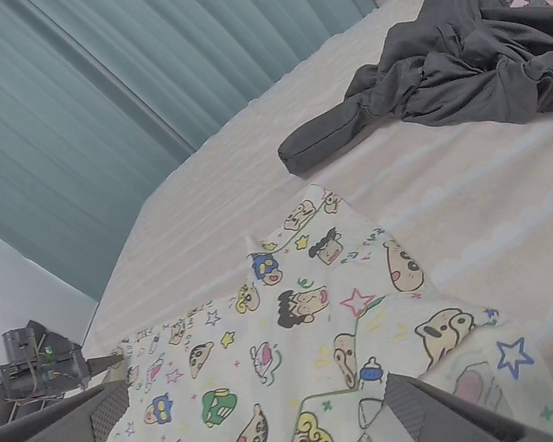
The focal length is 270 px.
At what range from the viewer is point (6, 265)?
58.80 inches

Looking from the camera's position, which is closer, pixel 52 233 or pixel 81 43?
pixel 81 43

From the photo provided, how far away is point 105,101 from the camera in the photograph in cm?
128.9

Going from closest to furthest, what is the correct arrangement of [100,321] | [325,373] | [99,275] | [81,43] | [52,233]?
[325,373] < [100,321] < [81,43] < [52,233] < [99,275]

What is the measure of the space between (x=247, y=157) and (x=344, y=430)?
642 mm

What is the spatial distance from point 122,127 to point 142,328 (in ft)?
4.35

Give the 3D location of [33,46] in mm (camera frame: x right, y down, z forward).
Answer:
(-1284, -1001, 1008)

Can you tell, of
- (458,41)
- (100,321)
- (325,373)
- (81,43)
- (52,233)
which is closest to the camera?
(325,373)

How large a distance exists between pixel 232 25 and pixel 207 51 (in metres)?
0.18

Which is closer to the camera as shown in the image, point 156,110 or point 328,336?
point 328,336

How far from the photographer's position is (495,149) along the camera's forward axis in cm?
24.3

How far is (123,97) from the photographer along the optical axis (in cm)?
130.0

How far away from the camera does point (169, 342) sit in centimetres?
37.8

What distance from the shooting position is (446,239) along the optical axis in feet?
0.72

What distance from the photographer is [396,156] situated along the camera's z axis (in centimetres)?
33.2

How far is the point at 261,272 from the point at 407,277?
173 mm

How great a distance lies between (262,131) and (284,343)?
645 millimetres

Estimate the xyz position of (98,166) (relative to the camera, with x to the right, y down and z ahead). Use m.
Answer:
(-1.099, -0.359, 1.488)

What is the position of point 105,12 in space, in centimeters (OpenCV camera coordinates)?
(-81.8, -107.0, 103.3)

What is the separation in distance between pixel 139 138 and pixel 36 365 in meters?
1.40

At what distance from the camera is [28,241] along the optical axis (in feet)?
5.35

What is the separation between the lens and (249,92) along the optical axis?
54.45 inches
